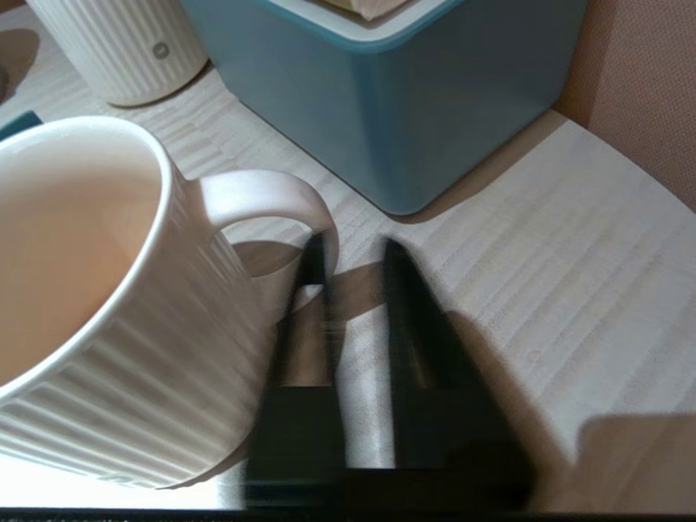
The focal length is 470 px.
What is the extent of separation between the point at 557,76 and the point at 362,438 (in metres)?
0.170

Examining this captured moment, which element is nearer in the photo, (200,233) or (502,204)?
(200,233)

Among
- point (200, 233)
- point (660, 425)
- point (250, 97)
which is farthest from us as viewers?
point (250, 97)

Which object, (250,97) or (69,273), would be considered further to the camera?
(250,97)

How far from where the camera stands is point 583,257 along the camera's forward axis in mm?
186

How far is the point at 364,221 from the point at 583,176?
9.6cm

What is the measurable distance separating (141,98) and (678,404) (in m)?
0.319

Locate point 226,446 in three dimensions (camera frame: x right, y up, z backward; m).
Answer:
(-0.040, -0.061, -0.150)

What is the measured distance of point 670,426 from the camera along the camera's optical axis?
0.150 meters

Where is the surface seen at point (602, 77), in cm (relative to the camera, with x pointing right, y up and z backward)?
(11.8, 8.5, -22.2)

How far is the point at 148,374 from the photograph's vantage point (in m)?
0.107

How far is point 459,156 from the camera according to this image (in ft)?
0.636

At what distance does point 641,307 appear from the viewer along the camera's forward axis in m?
0.172

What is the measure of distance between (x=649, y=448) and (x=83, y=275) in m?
0.199

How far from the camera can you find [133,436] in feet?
0.380

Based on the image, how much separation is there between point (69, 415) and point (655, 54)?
0.245 m

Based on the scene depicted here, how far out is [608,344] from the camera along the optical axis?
6.57 inches

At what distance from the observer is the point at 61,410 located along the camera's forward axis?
0.095 metres

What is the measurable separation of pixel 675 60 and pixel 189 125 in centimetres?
24.3

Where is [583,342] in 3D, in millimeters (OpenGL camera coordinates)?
(83, -29, -169)

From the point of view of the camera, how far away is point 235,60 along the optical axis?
22.9 centimetres

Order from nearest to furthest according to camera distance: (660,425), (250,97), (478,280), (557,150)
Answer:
(660,425)
(478,280)
(557,150)
(250,97)

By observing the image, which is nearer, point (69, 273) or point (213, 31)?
point (69, 273)
